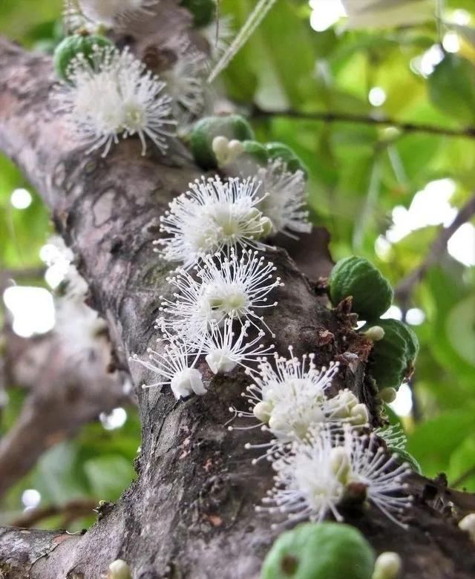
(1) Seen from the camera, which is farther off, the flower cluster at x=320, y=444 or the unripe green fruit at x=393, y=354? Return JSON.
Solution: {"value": "unripe green fruit"}
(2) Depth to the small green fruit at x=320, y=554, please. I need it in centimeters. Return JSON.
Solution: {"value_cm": 15.8}
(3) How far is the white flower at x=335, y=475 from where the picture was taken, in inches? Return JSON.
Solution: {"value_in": 6.8}
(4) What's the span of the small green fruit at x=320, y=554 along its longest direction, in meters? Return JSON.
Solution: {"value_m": 0.016}
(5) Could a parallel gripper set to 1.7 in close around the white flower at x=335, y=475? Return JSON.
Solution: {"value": true}
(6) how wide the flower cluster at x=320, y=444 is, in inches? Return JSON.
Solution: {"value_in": 1.0}
